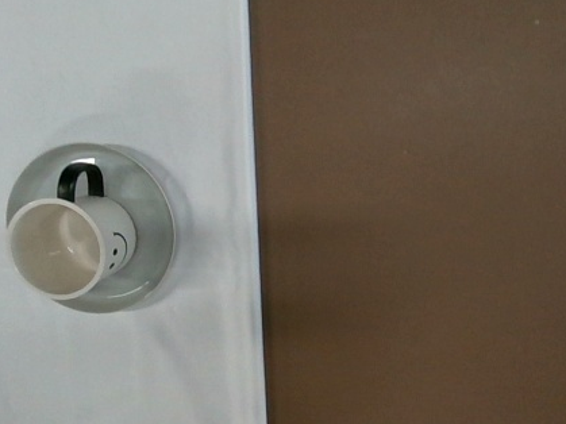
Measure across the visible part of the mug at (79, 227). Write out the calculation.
Actual size ≈ 10.9 cm
Edges: (18, 268), (116, 203)
Size in pixels = √((116 - 18)² + (268 - 203)²) = 118 px
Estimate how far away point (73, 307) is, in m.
0.586
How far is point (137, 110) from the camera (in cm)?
54.1
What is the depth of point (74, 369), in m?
0.608
